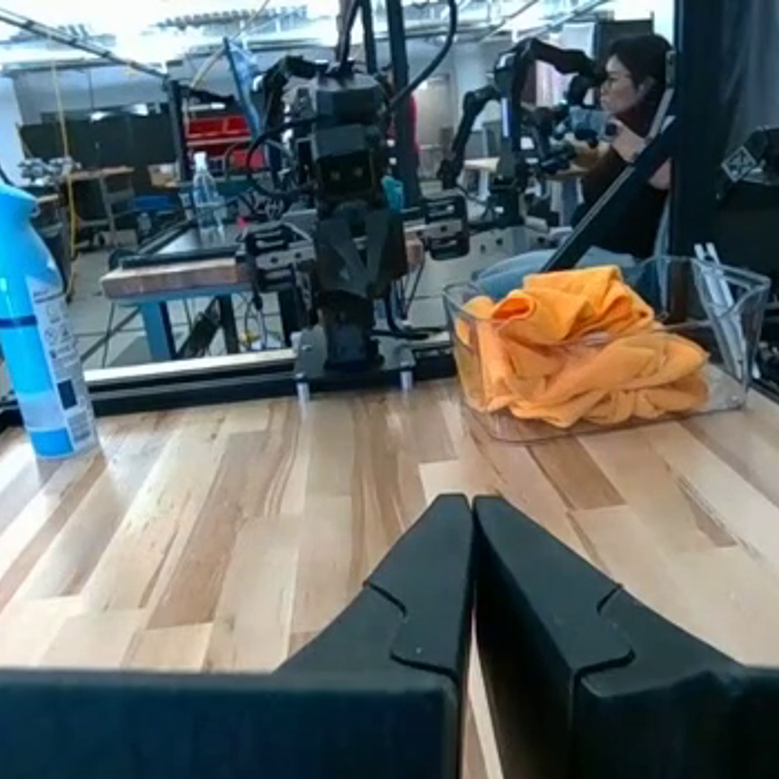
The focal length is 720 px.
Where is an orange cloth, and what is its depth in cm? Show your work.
Location: (579, 359)
Endpoints: (477, 359), (679, 337)
Span in the image = sqrt((679 - 477)^2 + (359 - 337)^2) = 203 px
True span: about 17.2 cm
Distance = focal length * true span / span in the image = 720 * 17.2 / 203 = 61.0 cm
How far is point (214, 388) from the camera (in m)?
0.762
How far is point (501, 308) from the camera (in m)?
0.573
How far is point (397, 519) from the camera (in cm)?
49.4
